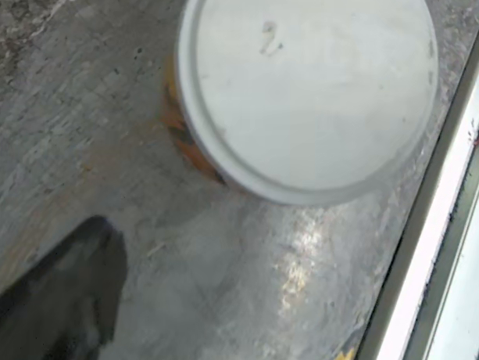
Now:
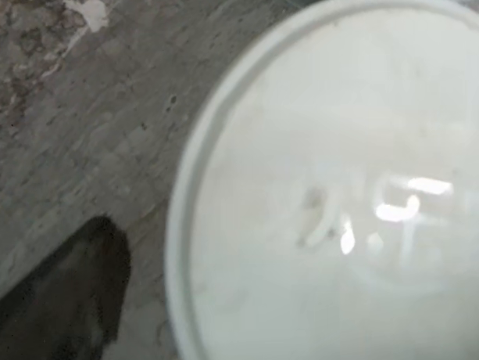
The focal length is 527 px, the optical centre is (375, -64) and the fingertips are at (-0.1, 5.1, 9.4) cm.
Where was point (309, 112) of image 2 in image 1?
out of view
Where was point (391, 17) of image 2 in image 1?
out of view
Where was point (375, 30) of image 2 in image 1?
out of view
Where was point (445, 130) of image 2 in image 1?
out of view
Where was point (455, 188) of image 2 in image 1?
[353, 23]
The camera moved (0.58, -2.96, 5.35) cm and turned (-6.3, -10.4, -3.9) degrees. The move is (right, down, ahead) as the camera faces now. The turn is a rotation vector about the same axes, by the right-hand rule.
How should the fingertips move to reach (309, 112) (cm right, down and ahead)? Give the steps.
In image 1: out of view, so can't triangulate
Depth ≈ 7.7 cm
Right of the camera ≈ -1.0 cm
Down from the camera ≈ 2.4 cm
From the fingertips = (right, down, depth) - fingertips = (-1.0, 2.4, 7.7) - (-0.1, 5.1, 9.4) = (-0.9, -2.7, -1.7) cm
Between the fingers? no
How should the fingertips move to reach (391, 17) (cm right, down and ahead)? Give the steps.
In image 1: out of view, so can't triangulate
Depth ≈ 8.3 cm
Right of the camera = (x - centre x) · depth / focal length = (391 - 375) · 8.3 / 527 = 0.3 cm
Down from the camera = (y - centre y) · depth / focal length = (17 - (-64)) · 8.3 / 527 = 1.3 cm
From the fingertips = (right, down, depth) - fingertips = (0.3, 1.3, 8.3) - (-0.1, 5.1, 9.4) = (0.4, -3.8, -1.1) cm
Between the fingers? no
